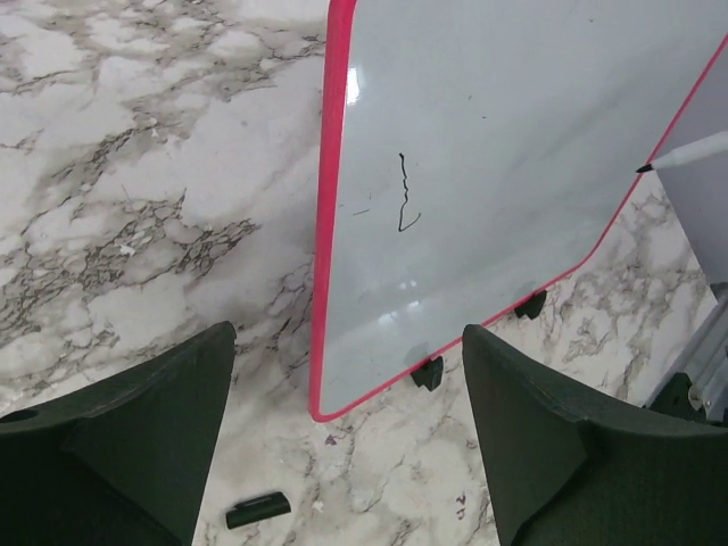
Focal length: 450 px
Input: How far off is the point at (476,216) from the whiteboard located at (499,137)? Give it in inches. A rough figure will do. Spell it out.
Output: Two inches.
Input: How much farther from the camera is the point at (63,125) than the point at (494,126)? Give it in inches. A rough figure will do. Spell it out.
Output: Three inches.
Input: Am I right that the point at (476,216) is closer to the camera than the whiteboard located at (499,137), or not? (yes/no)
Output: No.
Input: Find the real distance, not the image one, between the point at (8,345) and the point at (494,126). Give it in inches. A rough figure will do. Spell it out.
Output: Eleven inches.
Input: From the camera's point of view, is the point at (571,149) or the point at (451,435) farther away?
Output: The point at (451,435).
